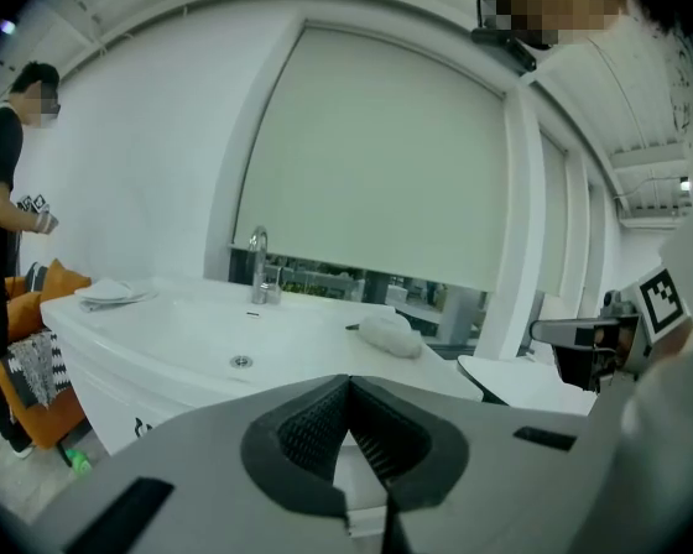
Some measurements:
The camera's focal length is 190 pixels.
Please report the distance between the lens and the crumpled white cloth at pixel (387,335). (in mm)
457 mm.
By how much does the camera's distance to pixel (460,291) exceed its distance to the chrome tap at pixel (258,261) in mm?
767 mm.
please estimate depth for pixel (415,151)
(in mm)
858 mm.
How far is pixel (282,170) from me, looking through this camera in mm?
789 mm.
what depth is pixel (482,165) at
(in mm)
919 mm.
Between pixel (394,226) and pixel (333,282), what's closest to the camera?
Pixel (394,226).
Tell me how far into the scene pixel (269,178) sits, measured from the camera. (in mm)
786 mm.
